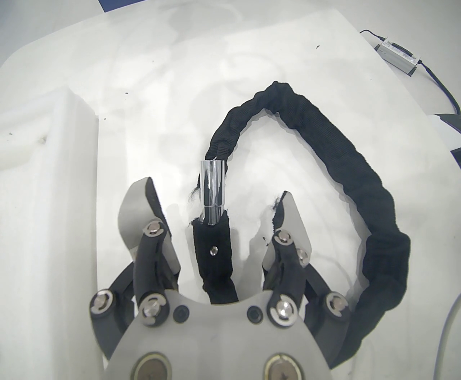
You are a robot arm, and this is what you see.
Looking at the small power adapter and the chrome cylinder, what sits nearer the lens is the chrome cylinder.
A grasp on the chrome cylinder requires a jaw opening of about 0.019 m.
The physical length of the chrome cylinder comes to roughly 0.050 m.
